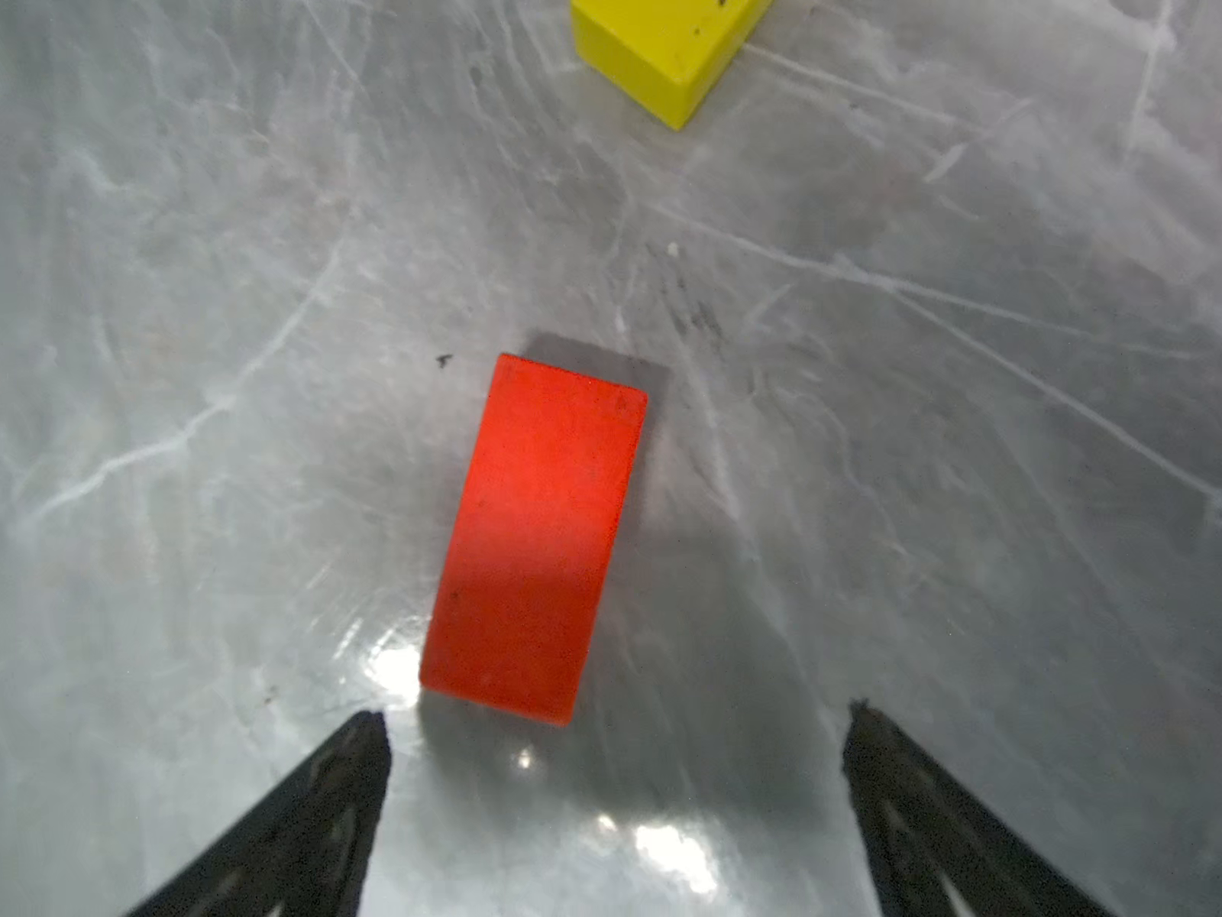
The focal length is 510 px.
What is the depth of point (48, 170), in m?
0.113
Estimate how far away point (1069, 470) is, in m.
0.106
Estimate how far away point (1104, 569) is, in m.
0.106
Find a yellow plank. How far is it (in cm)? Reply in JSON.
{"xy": [663, 46], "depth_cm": 9.7}
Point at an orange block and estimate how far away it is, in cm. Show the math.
Location: (510, 632)
Edges: (455, 520), (609, 559)
Span in pixels = sqrt((609 - 455)^2 + (559 - 520)^2) = 159 px
Physical span: about 2.9 cm
Depth = focal length * physical span / span in pixels = 510 * 2.9 / 159 = 9.3 cm
